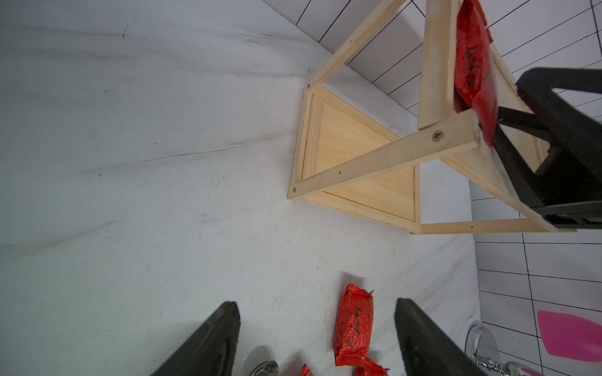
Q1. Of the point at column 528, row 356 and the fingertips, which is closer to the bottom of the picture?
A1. the point at column 528, row 356

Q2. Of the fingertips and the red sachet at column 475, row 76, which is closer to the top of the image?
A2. the red sachet at column 475, row 76

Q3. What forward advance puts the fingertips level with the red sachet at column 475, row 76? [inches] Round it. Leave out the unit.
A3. 3

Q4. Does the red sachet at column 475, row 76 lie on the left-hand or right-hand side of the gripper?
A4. right

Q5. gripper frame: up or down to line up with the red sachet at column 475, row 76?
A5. up

